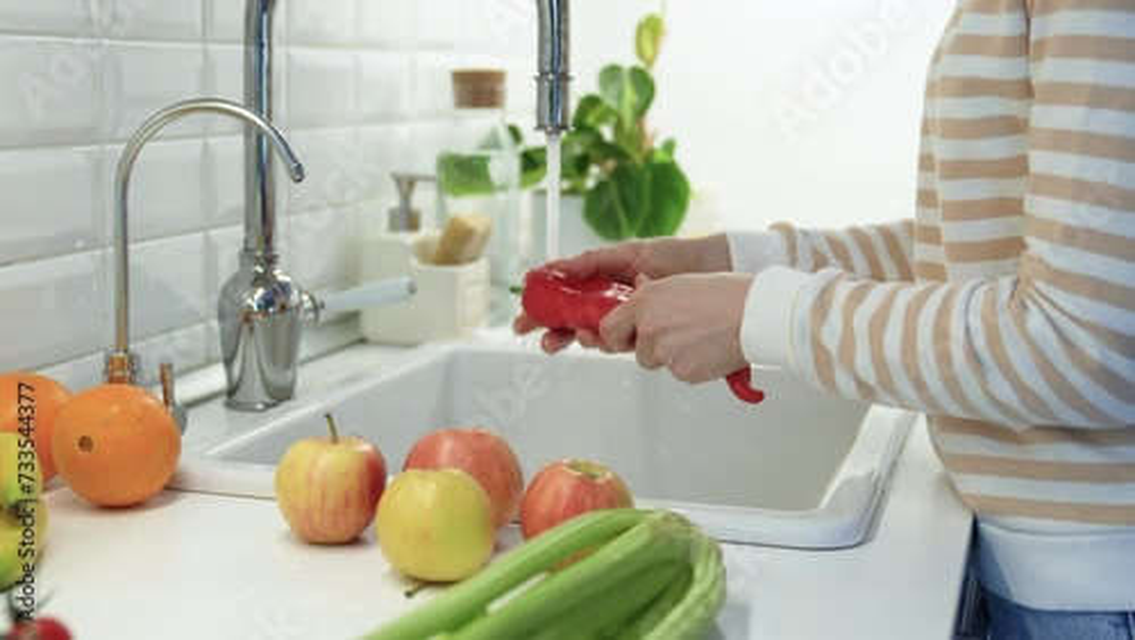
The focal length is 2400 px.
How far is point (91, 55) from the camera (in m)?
1.718
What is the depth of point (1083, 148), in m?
1.401
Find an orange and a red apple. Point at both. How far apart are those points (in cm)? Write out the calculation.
Orange: at (116, 443), depth: about 151.2 cm
Red apple: at (330, 486), depth: about 146.8 cm
Offset across the image: about 14.1 cm
Depth offset = 151.2 - 146.8 = 4.4 cm
Straight-line distance = sqrt(offset across the image^2 + depth offset^2) = sqrt(14.1^2 + 4.4^2) = 14.8 cm
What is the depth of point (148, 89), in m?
1.789
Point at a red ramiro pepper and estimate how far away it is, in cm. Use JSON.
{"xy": [591, 312], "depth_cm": 164.7}
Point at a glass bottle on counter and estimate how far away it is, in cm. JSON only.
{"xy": [482, 166], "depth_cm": 225.1}
